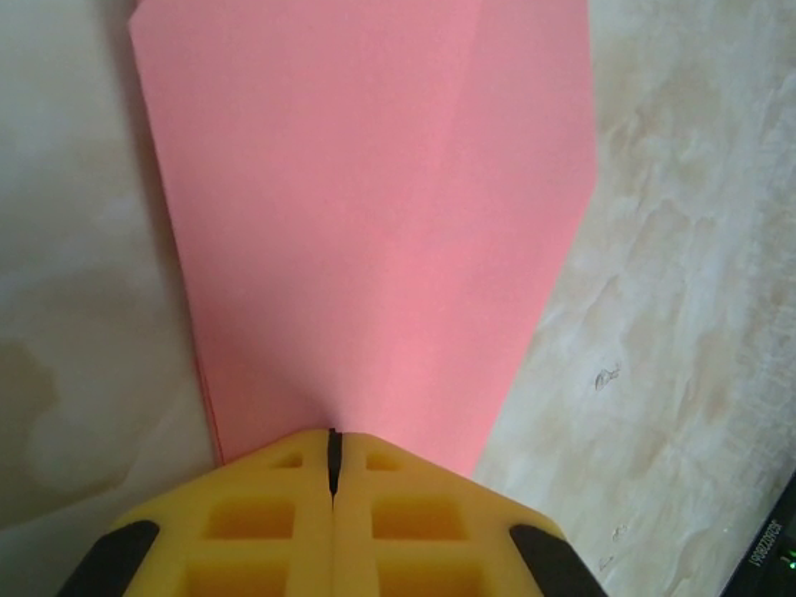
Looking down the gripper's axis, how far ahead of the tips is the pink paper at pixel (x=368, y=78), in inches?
0.7 in
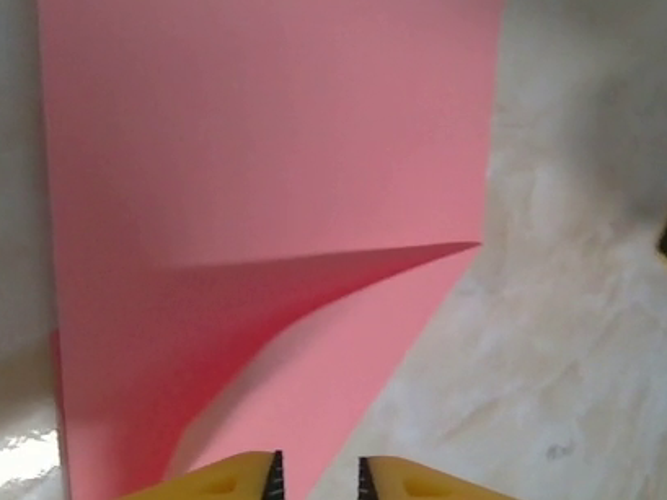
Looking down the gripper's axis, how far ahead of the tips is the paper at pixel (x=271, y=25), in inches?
1.9 in
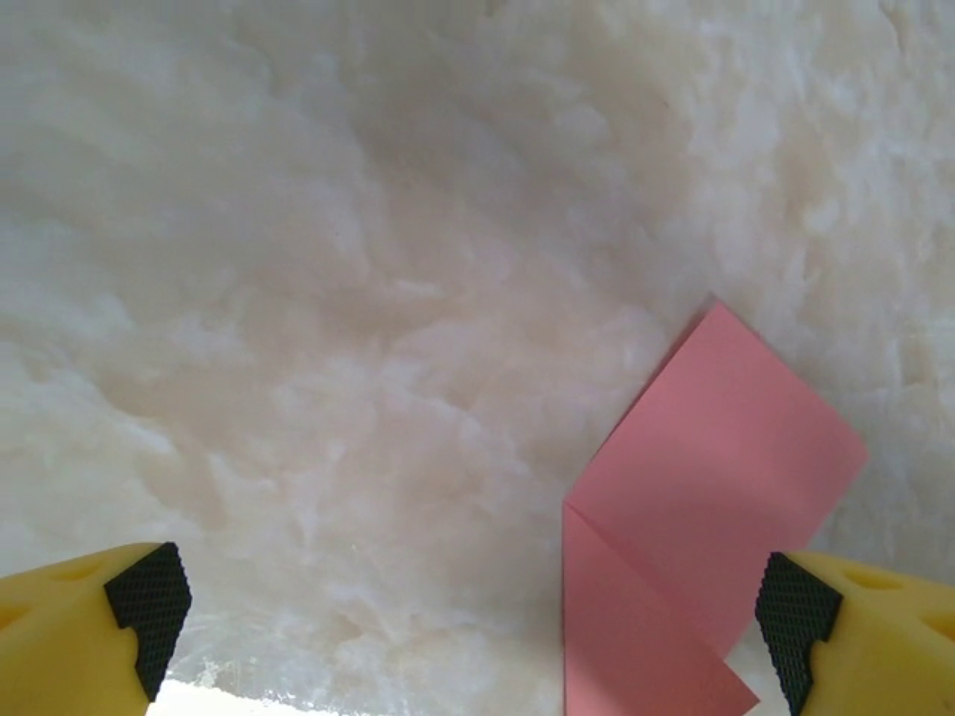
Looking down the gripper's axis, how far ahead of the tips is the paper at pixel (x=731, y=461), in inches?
5.4 in
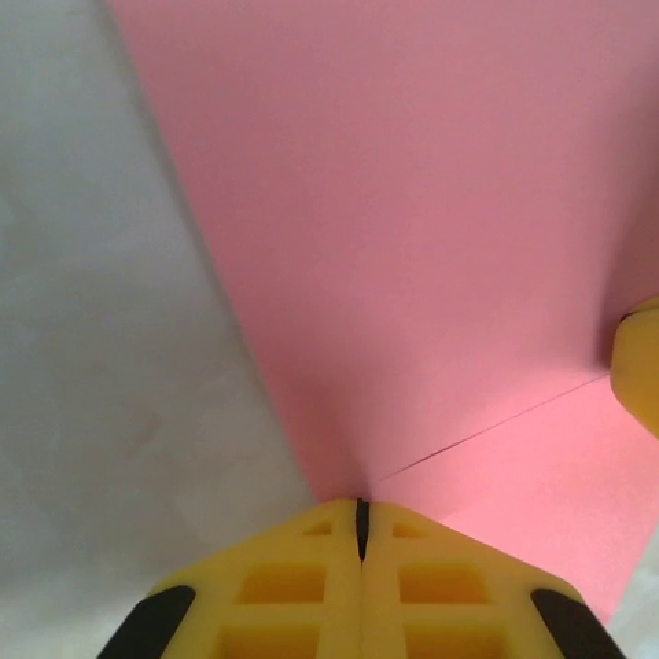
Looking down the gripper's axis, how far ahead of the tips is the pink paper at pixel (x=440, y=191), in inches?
0.5 in
